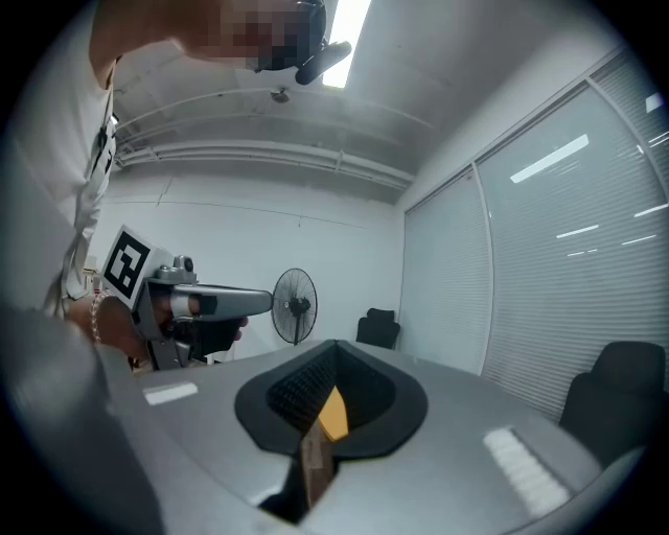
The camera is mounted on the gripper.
Input: What is the Euclidean distance between point <390, 218> and point <286, 178>? Report lengths in cm. A rough figure will do. Don't use digits.
Output: one hundred sixty-one centimetres
Input: What is the Euclidean distance between point <220, 225> and point <272, 266>? Report lengths in cm. A rough figure will do. Don't use digits.
Output: ninety-seven centimetres
Input: What is the Euclidean distance between point <337, 211> and point <369, 336>? Report lengths in cm. A rough figure will do. Don't use digits.
Output: one hundred sixty-six centimetres
Input: Range to point <337, 211>? Report lengths in cm. A rough figure will do. Don't use digits.
Output: two hundred ten centimetres
Input: So is point <390, 218> further from the camera than 400 centimetres, would you say?
Output: no
